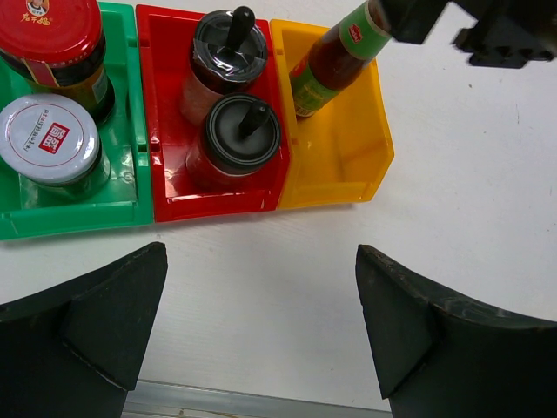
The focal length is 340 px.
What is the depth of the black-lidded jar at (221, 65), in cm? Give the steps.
Real size ~ 5.6 cm
Opposite edges: (189, 58), (260, 74)
Size in pixels = sqrt((260 - 189)**2 + (74 - 58)**2) = 73 px
Depth = focal length * real size / size in pixels = 340 * 5.6 / 73 = 26.1 cm
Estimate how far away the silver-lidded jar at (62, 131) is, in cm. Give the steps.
Real size ~ 6.1 cm
Opposite edges: (33, 181), (79, 104)
Size in pixels = sqrt((79 - 33)**2 + (181 - 104)**2) = 90 px
Depth = focal length * real size / size in pixels = 340 * 6.1 / 90 = 23.0 cm
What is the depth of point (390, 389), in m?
0.10
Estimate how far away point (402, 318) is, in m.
0.10
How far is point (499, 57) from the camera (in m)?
0.19
